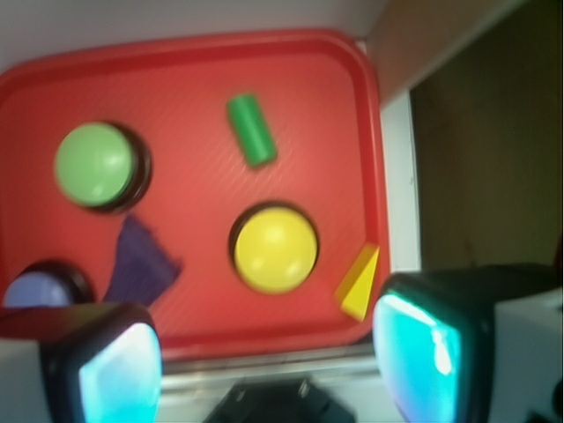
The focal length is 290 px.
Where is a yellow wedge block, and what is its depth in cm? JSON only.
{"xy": [360, 282], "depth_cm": 26.5}
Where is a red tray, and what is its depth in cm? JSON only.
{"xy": [335, 107], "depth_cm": 28.2}
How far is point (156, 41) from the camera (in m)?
0.262
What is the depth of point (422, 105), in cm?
28.6
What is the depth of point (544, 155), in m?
0.185
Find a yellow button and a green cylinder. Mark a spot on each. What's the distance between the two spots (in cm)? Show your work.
Yellow button: at (274, 248), depth ≈ 25.1 cm
Green cylinder: at (251, 129), depth ≈ 25.2 cm
Gap across the image ≈ 10.4 cm
Depth gap = 25.2 − 25.1 = 0.1 cm
Total distance = √(gap across the image² + depth gap²) = √(10.4² + 0.1²) = 10.4 cm
